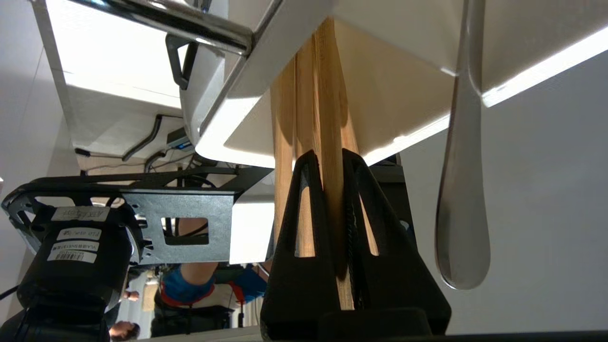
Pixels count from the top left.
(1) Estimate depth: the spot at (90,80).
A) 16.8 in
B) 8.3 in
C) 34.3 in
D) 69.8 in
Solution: C) 34.3 in
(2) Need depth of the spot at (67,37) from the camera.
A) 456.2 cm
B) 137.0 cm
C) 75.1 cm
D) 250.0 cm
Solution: C) 75.1 cm
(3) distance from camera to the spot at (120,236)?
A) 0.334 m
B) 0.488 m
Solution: A) 0.334 m
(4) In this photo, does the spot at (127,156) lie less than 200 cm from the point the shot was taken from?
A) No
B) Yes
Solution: B) Yes
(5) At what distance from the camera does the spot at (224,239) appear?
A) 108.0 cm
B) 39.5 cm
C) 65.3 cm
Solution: B) 39.5 cm
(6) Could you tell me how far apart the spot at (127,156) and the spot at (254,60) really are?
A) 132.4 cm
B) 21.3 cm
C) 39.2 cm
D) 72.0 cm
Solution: A) 132.4 cm
